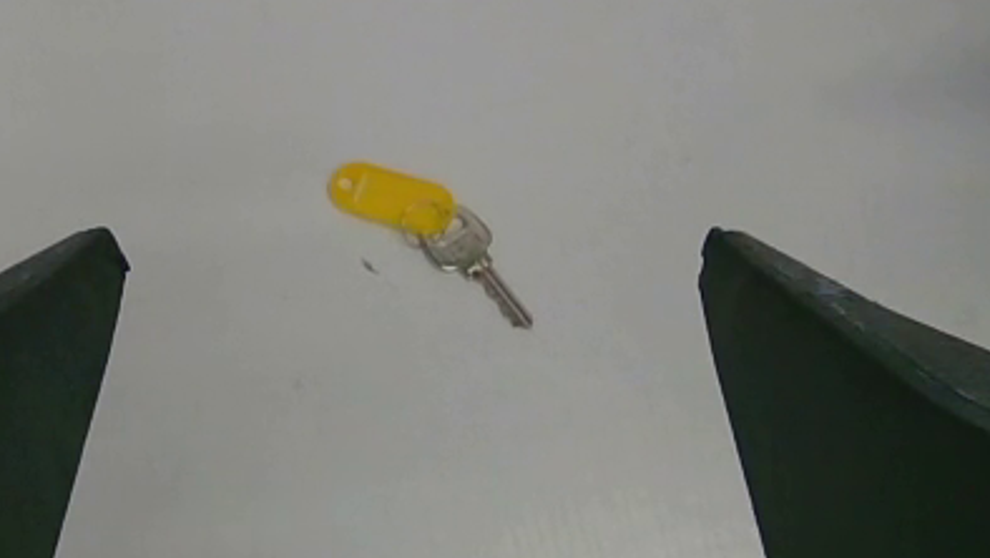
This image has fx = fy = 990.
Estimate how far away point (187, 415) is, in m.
0.332
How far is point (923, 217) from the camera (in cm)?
38.7
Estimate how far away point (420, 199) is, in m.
0.369
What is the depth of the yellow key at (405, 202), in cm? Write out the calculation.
True span ≈ 4.6 cm
Edges: (334, 179), (450, 218)
Span in pixels = √((450 − 334)² + (218 − 179)²) = 122 px
Depth = focal length × true span ÷ span in pixels = 990 × 4.6 ÷ 122 = 37.3 cm
